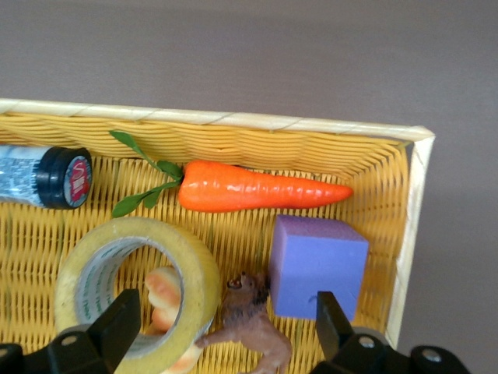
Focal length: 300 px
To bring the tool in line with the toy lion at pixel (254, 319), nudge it right.
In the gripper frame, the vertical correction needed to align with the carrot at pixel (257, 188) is 0.051 meters up.
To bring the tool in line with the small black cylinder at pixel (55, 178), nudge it left.
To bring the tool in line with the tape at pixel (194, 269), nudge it left.
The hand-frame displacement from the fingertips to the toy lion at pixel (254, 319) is 0.014 meters right, 0.060 meters down and 0.081 meters forward.
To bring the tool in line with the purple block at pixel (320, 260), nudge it right.
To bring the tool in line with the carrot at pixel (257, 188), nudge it right.
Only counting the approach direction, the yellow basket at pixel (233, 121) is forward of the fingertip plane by 0.046 meters.
